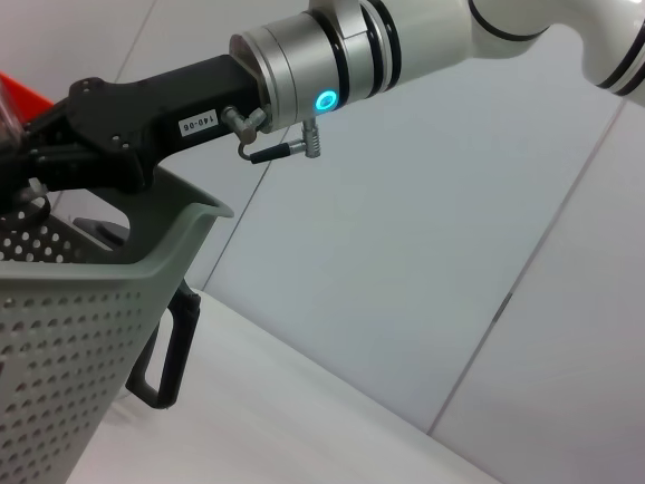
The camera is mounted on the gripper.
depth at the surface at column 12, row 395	27.7 cm
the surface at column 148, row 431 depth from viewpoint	52.0 cm
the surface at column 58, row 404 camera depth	31.7 cm
